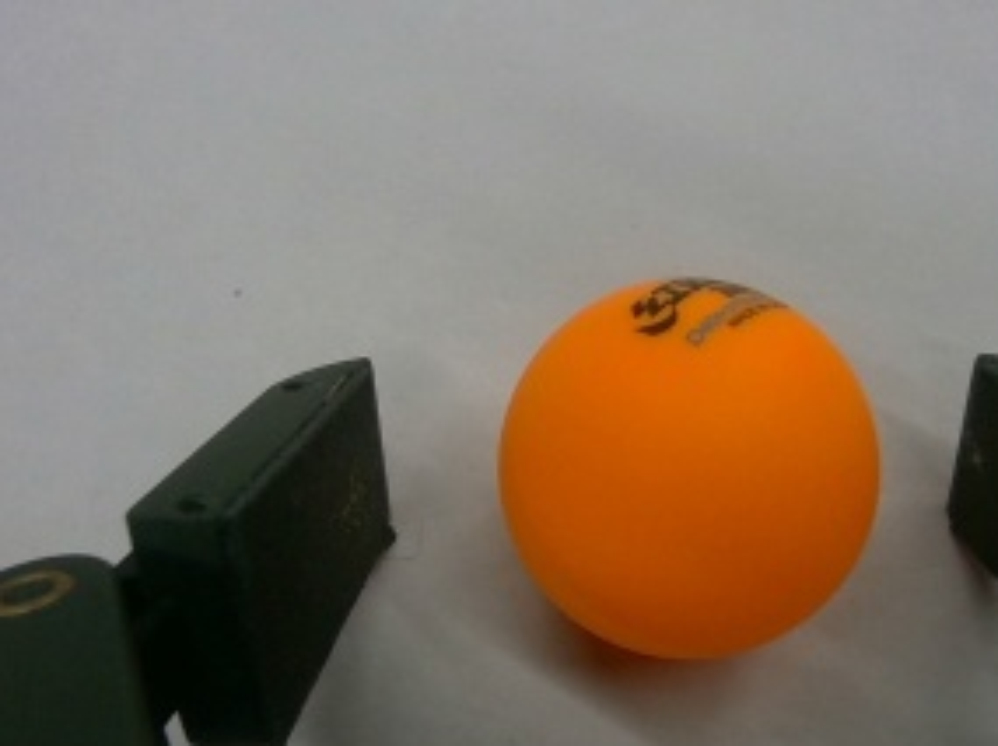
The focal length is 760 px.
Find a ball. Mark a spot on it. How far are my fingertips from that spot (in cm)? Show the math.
Where the fingertips would meet: pixel (675, 464), depth ≈ 11.2 cm
Ball: pixel (688, 471), depth ≈ 7.3 cm
Forward = object depth − fingertip depth = 7.3 − 11.2 = -3.9 cm
Right of the fingertips ≈ -0.2 cm
Down from the fingertips ≈ -0.2 cm
Straight-line distance = √(forward² + right² + down²) = √((-3.9)² + (-0.2)² + (-0.2)²) = 3.9 cm
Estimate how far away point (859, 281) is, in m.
0.117
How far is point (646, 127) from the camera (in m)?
0.130
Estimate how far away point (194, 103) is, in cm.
13.2
